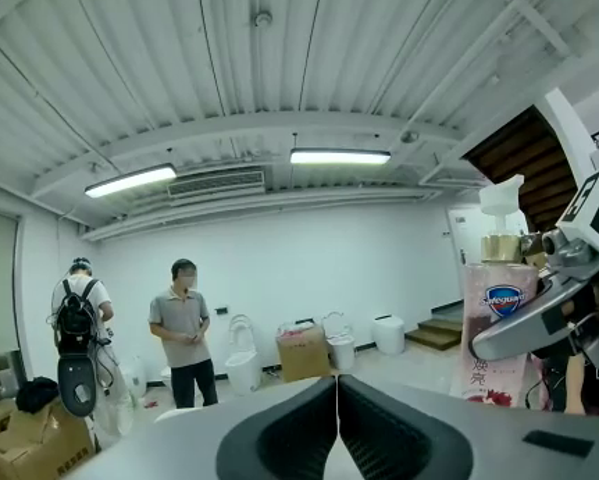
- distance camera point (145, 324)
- That's 2.793 m.
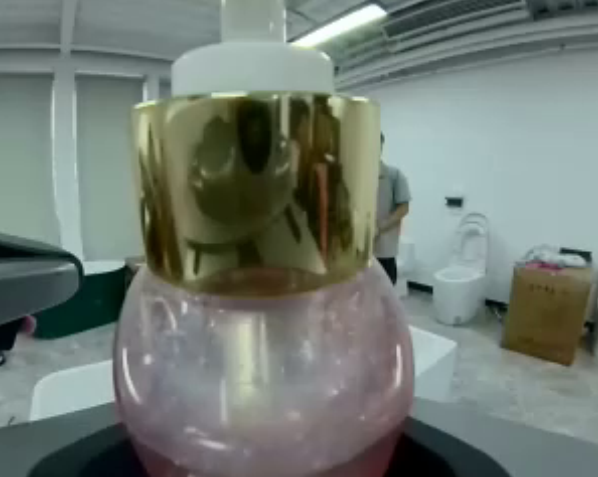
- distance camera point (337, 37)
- That's 2.922 m.
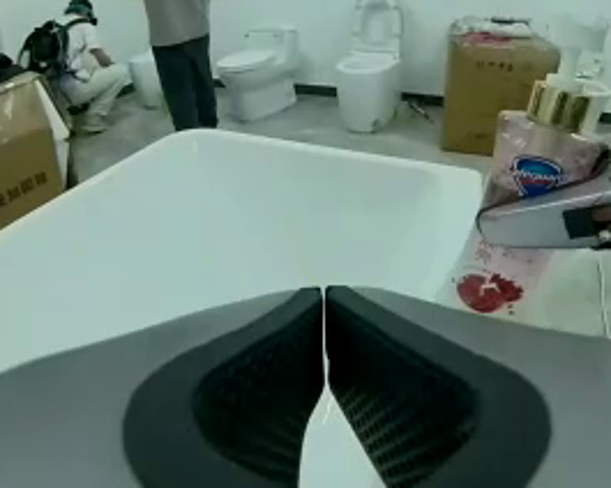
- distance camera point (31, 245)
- That's 0.564 m.
